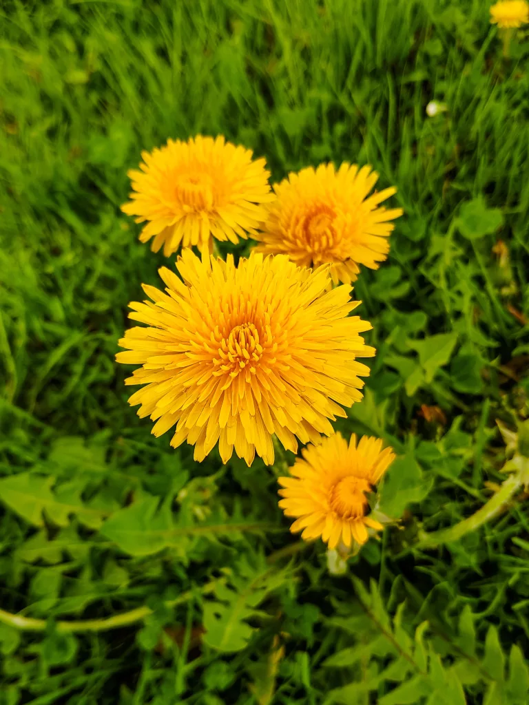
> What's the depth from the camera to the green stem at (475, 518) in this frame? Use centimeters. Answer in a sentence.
The depth of the green stem at (475, 518) is 18.1 centimeters.
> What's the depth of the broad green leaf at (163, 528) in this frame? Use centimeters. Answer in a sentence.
The depth of the broad green leaf at (163, 528) is 19.5 centimeters.
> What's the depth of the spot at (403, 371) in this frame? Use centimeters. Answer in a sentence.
The depth of the spot at (403, 371) is 20.4 centimeters.
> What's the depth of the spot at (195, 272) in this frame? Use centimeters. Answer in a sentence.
The depth of the spot at (195, 272) is 16.1 centimeters.
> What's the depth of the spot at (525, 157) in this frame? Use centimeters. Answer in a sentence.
The depth of the spot at (525, 157) is 23.8 centimeters.
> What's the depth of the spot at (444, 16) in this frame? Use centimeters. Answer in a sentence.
The depth of the spot at (444, 16) is 26.4 centimeters.
